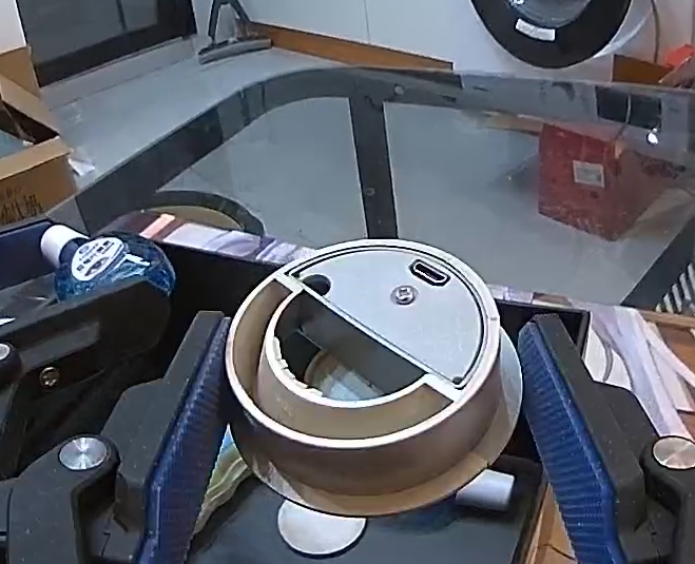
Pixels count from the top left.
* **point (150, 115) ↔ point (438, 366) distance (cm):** 193.8
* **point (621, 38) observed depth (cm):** 108.3
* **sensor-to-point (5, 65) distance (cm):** 126.6
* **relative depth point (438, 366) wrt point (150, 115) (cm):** -176.3
